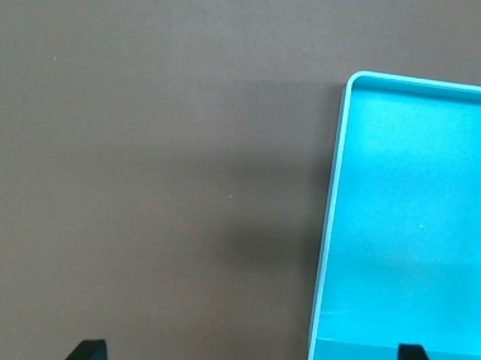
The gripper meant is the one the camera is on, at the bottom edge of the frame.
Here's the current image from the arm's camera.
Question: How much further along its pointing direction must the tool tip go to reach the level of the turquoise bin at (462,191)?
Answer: about 38.4 cm

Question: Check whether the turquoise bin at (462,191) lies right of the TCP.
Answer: yep

